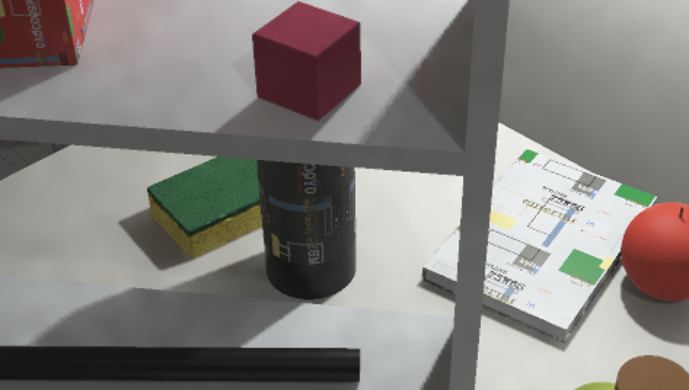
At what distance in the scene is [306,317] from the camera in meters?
0.851

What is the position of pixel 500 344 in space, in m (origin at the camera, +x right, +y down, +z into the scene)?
(0.122, 0.117, 0.846)

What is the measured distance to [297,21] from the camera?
548 mm

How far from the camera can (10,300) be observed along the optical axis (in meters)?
0.873

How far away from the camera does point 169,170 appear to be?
1020 mm

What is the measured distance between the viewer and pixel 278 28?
543 mm

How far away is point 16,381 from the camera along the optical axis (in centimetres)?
80.8

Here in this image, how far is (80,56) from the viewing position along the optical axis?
1.963 ft

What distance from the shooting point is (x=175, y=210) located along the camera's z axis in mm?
925

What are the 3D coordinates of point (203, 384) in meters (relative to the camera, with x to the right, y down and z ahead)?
(-0.104, 0.140, 0.802)

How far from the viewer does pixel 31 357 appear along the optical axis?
31.25 inches
